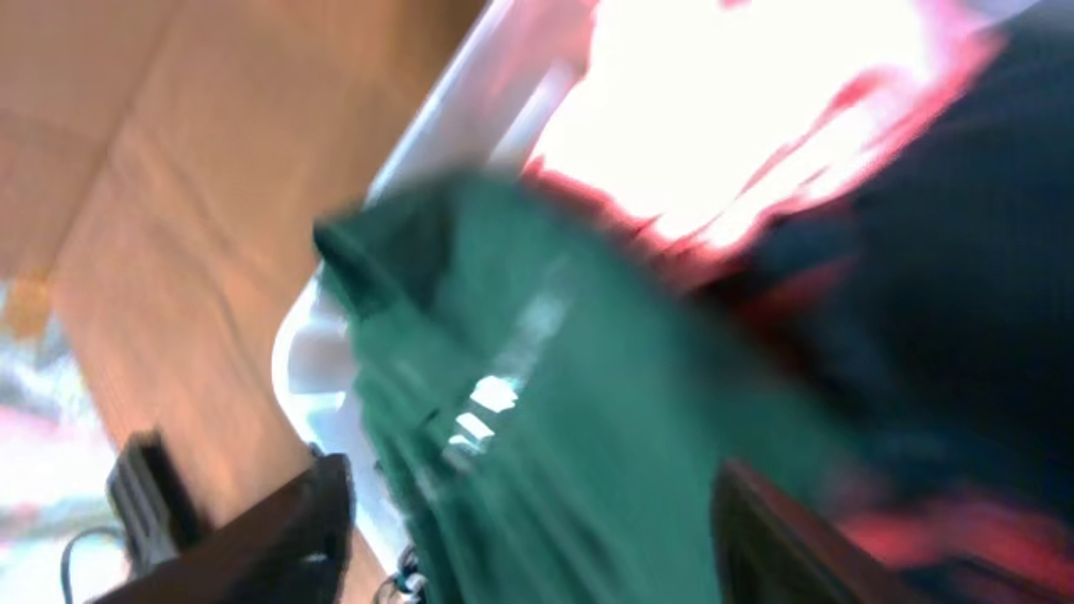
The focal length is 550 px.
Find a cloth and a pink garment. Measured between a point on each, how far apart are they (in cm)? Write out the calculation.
Cloth: at (564, 396), depth ≈ 16.8 cm
Pink garment: at (747, 101), depth ≈ 17.0 cm
Difference in the image plane ≈ 10.9 cm
Depth difference = 17.0 - 16.8 = 0.2 cm
Total distance = √(difference in the image plane² + depth difference²) = √(10.9² + 0.2²) = 10.9 cm
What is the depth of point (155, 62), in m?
0.632
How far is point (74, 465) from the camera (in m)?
0.876
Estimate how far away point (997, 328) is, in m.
0.119
